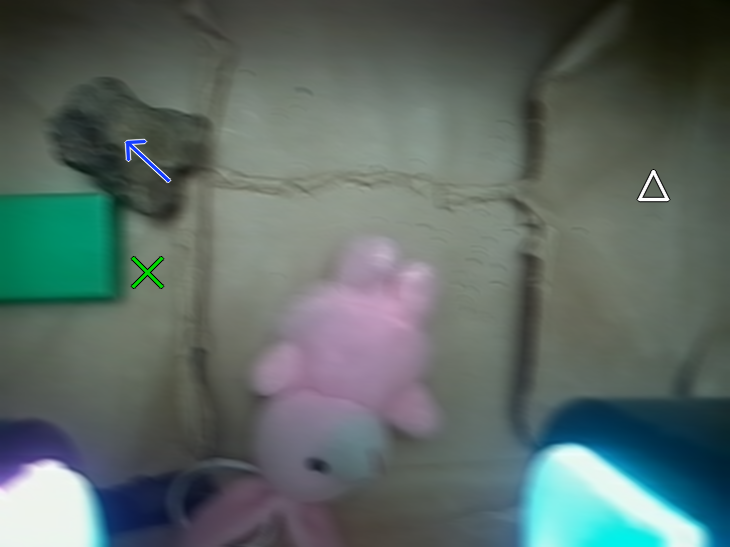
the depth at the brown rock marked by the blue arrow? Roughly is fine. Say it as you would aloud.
fifteen centimetres
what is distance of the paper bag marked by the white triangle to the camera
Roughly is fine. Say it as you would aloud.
twenty centimetres
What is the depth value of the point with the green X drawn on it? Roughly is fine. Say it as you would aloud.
eighteen centimetres
